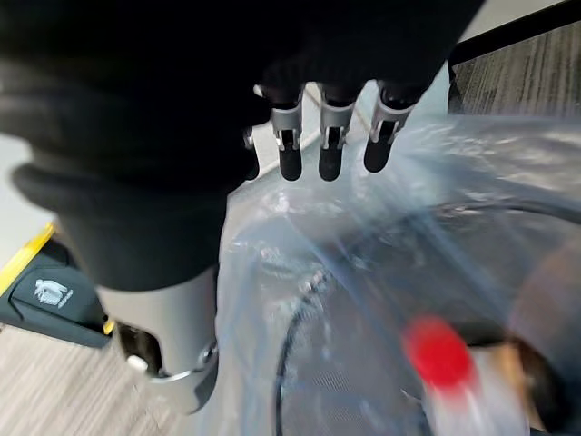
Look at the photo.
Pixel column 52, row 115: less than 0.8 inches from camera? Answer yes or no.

No

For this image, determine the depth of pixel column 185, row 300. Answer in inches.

2.6 inches

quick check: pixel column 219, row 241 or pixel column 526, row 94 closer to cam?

Pixel column 219, row 241

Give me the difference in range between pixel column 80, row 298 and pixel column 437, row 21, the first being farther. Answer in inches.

37.1 inches

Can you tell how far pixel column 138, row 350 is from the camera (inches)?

2.7 inches

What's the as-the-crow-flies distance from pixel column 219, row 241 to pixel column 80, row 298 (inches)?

45.9 inches

